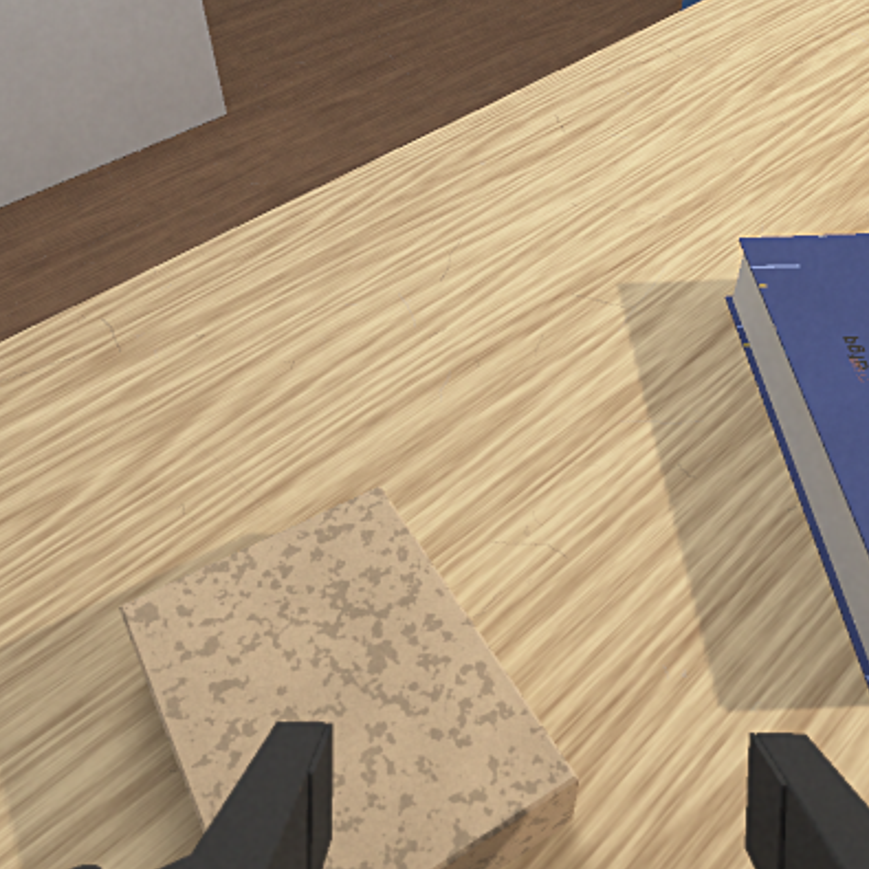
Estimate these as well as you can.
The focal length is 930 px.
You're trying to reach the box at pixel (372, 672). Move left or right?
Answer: Left, that's it.
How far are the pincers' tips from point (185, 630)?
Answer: Approximately 8.6 cm.
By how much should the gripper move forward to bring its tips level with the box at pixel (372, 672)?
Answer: 3.4 cm forward.
